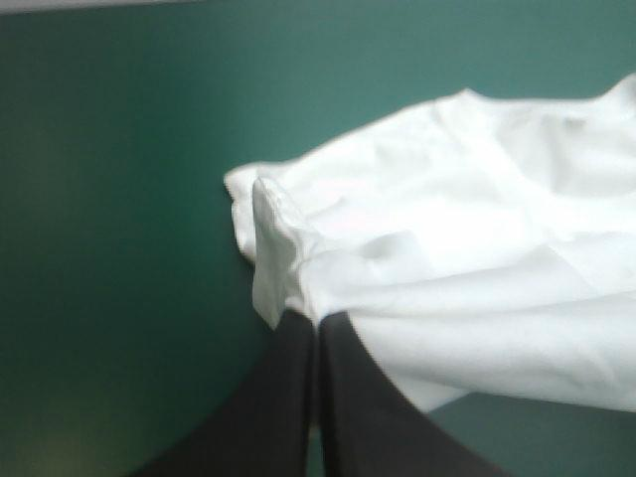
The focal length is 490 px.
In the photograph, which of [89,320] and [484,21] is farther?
[484,21]

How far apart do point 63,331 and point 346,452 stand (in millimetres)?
296

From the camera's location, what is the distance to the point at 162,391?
0.299 metres

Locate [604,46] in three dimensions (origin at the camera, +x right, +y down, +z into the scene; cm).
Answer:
(23.1, -13.4, 39.5)

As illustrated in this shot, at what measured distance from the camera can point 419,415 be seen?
0.243 feet

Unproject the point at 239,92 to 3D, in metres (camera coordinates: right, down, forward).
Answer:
(-0.055, -0.091, 0.369)

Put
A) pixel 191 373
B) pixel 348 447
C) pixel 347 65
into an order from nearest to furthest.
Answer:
pixel 348 447
pixel 191 373
pixel 347 65

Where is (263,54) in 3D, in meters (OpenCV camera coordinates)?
(-0.039, -0.124, 0.380)

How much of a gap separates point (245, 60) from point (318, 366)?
0.317 meters

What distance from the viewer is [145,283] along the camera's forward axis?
32.0 centimetres

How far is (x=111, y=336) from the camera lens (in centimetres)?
30.8

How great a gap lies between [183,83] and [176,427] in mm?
237

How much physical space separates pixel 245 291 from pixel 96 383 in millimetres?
103

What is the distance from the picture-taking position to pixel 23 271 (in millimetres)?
320

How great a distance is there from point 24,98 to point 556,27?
41.0 cm

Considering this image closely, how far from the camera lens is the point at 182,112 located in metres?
0.361

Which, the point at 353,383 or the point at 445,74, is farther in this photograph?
the point at 445,74

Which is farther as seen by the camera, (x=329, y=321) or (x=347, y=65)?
(x=347, y=65)

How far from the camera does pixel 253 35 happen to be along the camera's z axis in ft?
1.263

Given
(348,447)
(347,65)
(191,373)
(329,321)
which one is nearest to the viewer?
(348,447)

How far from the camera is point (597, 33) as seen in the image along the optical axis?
39.6cm

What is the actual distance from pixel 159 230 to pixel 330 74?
0.567ft

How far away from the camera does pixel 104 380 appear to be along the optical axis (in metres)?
0.299
